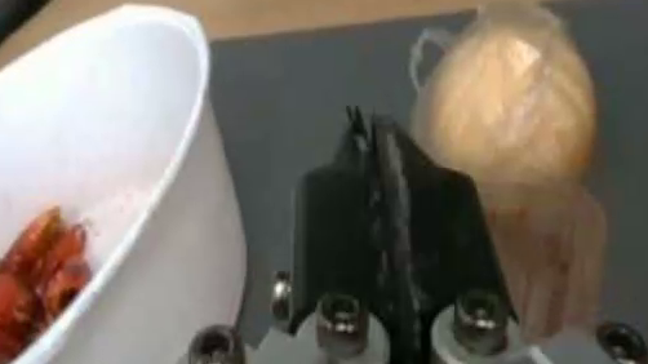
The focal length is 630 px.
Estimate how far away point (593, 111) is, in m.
0.288
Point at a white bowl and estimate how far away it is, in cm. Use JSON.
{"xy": [93, 127], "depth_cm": 40.7}
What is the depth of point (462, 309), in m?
0.091
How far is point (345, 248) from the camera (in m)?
0.108
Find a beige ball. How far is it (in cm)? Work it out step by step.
Pixel: (506, 103)
Endpoints: (421, 95), (594, 95)
Size in the image = 594 - 421 = 173 px
Actual size ~ 7.9 cm
Distance from the camera = focal length * actual size / size in the image = 630 * 7.9 / 173 = 28.8 cm
